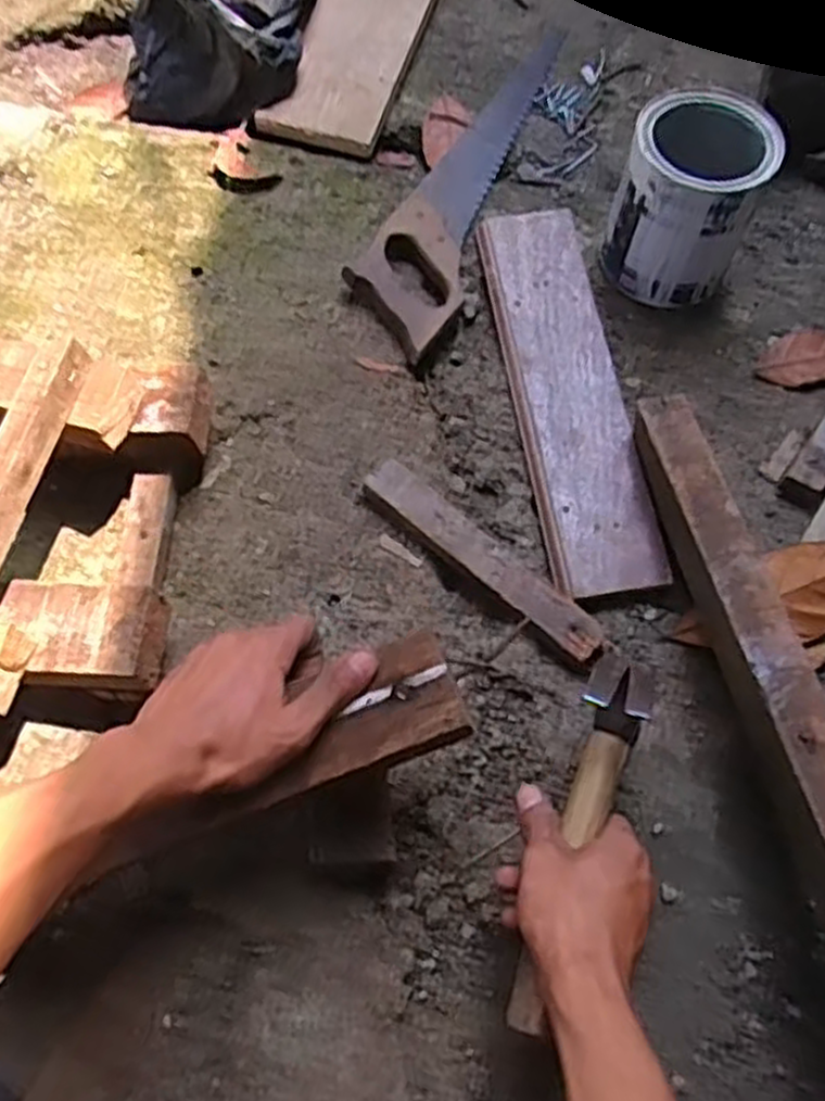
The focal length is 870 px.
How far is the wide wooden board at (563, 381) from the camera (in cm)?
70.1
